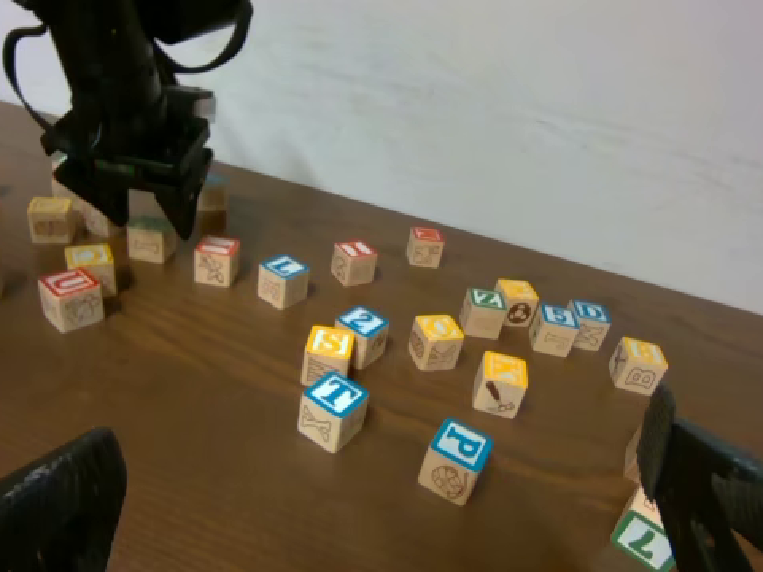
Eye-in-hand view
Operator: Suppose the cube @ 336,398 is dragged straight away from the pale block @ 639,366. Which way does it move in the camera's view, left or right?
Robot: left
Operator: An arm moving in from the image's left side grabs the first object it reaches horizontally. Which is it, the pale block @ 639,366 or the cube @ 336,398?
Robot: the cube
